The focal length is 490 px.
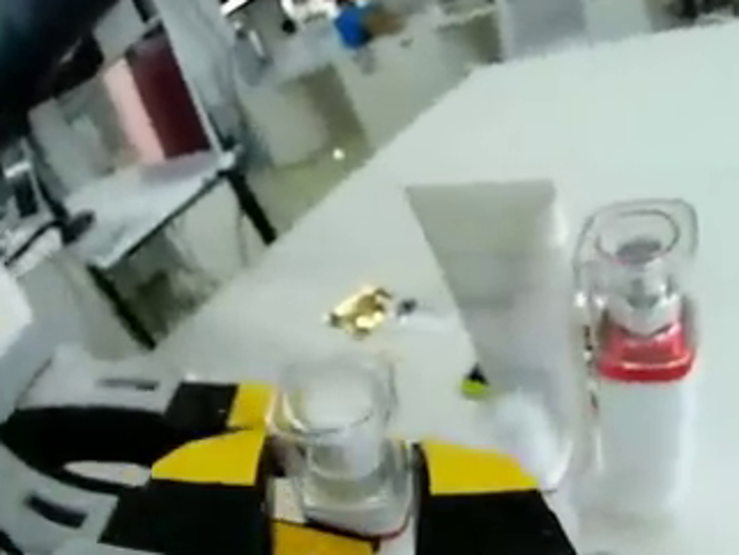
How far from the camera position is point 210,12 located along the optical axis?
3825mm

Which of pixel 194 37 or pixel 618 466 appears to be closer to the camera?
pixel 618 466

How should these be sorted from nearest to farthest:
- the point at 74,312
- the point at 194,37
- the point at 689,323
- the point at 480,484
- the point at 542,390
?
the point at 480,484, the point at 689,323, the point at 542,390, the point at 74,312, the point at 194,37

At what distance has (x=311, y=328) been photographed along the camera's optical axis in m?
0.490

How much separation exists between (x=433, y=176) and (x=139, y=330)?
138.6cm

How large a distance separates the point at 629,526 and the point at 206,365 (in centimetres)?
43.9

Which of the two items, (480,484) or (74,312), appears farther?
(74,312)

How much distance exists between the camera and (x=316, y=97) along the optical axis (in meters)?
3.634

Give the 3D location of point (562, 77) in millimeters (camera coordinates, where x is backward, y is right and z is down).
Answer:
(-815, 372, -367)

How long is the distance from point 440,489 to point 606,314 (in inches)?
3.83

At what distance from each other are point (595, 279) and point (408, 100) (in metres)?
2.866

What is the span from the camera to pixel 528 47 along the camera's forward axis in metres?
1.634

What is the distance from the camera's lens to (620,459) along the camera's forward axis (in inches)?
6.97

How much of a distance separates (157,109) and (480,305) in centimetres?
73.6

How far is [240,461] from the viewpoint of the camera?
3.57 inches

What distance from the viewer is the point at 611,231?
0.143 metres

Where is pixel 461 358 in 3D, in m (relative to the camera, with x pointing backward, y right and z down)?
(-0.368, 0.071, 0.063)

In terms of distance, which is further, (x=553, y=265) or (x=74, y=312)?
(x=74, y=312)

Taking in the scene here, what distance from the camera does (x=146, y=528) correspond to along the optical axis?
0.065 meters

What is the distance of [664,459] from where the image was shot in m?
0.162

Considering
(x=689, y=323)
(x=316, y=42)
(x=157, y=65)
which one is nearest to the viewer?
(x=689, y=323)

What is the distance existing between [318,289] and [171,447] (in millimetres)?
406

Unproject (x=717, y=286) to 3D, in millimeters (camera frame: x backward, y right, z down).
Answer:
(-294, 256, 16)
